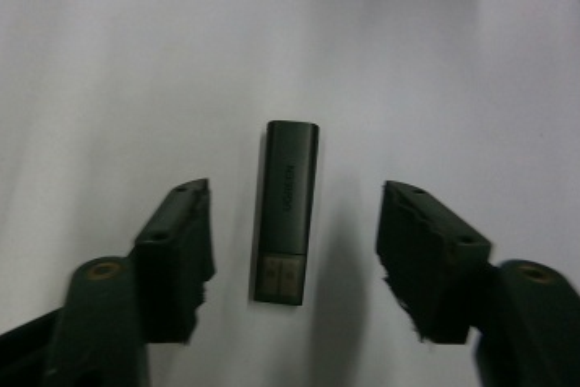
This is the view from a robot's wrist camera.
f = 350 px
Could you tell me whether the dark USB stick near (293, 135) would fit into a gap 0.03 meters wide?
Yes
Could you tell me how long the dark USB stick near (293, 135) is in the real world, in metres?
About 0.062 meters
